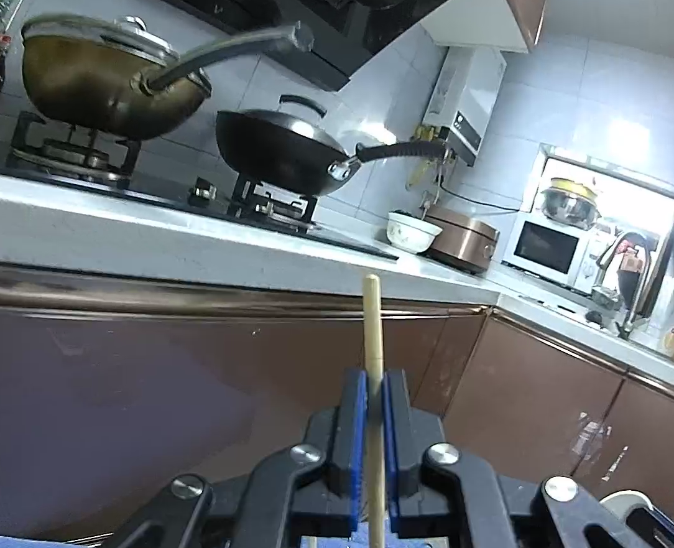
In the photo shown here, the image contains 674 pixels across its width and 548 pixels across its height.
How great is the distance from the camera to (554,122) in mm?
1456

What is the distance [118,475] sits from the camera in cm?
31.9

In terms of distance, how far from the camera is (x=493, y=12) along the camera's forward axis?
932 mm

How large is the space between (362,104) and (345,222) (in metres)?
0.42

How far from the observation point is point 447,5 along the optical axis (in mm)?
1009

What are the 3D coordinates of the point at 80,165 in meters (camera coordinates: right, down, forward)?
(-0.330, -0.136, 0.392)

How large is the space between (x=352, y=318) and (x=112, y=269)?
1.140 ft

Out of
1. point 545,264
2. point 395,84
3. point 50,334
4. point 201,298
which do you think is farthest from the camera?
point 545,264

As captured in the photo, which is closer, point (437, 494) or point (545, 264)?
point (437, 494)

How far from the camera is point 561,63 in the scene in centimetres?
142.4

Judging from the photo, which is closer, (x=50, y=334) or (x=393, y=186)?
(x=50, y=334)

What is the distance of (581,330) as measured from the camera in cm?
87.5

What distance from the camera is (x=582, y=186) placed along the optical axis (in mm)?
1318

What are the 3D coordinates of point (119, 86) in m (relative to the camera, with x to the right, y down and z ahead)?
(-0.265, -0.221, 0.363)

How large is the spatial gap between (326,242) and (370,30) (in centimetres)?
63.8

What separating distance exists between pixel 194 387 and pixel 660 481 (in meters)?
1.17

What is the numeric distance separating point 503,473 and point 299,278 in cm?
97.2

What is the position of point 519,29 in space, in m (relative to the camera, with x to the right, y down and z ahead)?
(0.577, -0.816, 0.962)

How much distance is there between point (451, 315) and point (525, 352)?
338 millimetres

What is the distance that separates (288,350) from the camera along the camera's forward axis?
458 millimetres

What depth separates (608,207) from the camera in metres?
1.32

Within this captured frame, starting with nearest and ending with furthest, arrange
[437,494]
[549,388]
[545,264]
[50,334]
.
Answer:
[437,494]
[50,334]
[549,388]
[545,264]

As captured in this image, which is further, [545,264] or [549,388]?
[545,264]
